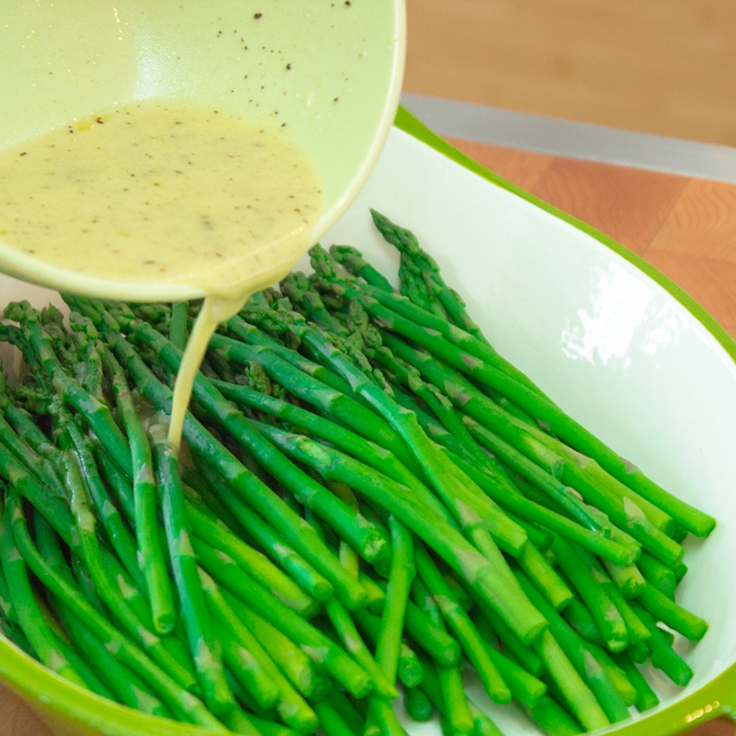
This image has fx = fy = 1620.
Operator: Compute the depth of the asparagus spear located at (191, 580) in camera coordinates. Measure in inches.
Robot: 17.7
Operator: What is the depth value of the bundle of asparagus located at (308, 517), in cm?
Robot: 48.2
